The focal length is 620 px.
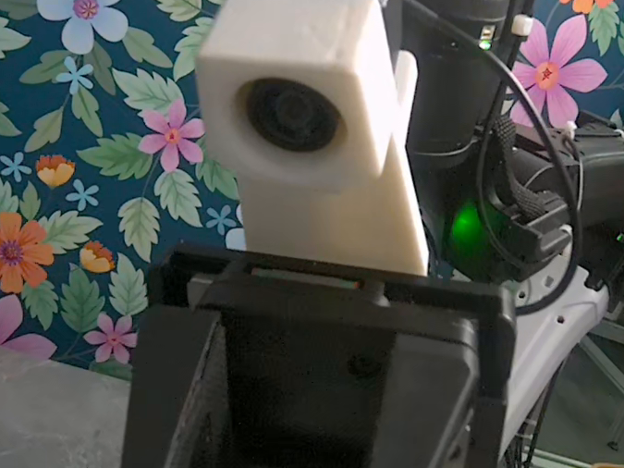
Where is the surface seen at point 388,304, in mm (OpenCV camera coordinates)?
(20, 17, 162)

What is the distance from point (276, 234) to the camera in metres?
0.169

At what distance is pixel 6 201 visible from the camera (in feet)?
2.314

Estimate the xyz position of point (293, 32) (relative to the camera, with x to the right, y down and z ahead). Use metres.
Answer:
(-0.003, -0.033, 0.108)

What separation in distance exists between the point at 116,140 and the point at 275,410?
22.57 inches

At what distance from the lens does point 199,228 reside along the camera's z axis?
730mm

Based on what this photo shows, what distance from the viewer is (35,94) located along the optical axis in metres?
0.672

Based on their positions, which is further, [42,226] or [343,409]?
[42,226]

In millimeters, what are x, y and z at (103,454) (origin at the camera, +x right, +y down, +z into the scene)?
(-187, 185, 602)

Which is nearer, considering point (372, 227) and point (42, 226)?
point (372, 227)

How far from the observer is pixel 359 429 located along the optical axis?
0.172 m

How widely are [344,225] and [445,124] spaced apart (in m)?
0.078

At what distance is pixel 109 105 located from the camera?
68.1cm

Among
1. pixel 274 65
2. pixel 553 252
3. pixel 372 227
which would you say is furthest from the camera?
pixel 553 252

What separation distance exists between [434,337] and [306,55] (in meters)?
0.077

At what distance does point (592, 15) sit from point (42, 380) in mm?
698

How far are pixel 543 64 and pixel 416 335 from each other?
0.630 metres

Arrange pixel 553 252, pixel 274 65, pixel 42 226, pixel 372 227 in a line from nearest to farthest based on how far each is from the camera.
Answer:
pixel 274 65 → pixel 372 227 → pixel 553 252 → pixel 42 226

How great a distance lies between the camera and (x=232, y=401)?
177 mm

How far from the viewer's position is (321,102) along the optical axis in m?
0.113

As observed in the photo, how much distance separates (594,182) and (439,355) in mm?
236

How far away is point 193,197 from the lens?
0.718m

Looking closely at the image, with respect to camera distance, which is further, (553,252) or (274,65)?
(553,252)
